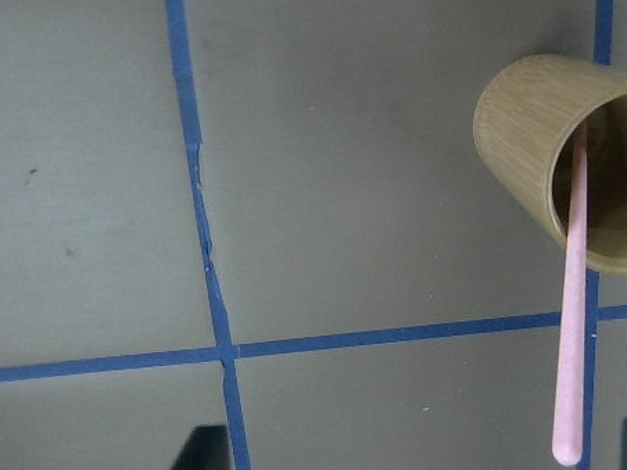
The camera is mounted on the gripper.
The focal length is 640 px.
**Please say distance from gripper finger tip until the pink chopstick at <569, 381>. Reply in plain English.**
Measured at the fingertips, my distance to the pink chopstick at <569, 381> is 7.7 centimeters.

